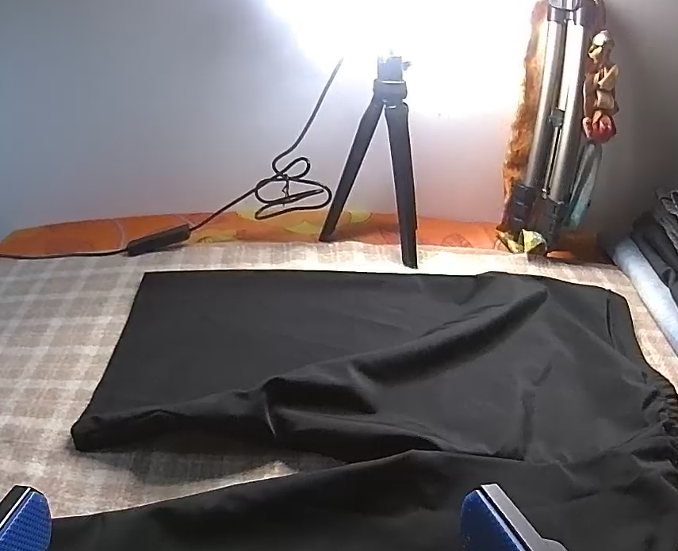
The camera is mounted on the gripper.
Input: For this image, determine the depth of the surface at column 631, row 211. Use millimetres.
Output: It's 578 mm away.
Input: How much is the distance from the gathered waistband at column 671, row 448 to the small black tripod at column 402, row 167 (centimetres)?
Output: It's about 33.0 cm.
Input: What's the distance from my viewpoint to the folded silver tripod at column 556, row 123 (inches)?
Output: Roughly 18.5 in.
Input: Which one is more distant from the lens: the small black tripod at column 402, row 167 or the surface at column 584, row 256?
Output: My answer is the surface at column 584, row 256.
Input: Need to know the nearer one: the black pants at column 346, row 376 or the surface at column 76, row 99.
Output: The nearer one is the black pants at column 346, row 376.
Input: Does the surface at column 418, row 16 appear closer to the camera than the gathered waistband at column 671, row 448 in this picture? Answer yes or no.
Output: no
